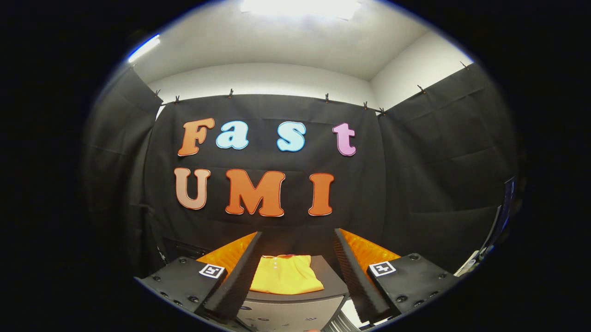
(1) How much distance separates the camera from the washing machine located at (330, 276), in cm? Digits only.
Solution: 40.8
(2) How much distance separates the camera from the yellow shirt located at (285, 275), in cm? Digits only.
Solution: 41.1
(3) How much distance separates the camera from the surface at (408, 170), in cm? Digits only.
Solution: 94.3
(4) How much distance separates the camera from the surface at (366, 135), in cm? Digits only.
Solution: 123.0
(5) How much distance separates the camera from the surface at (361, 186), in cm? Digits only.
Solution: 111.6
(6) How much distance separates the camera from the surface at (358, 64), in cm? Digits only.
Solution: 174.0
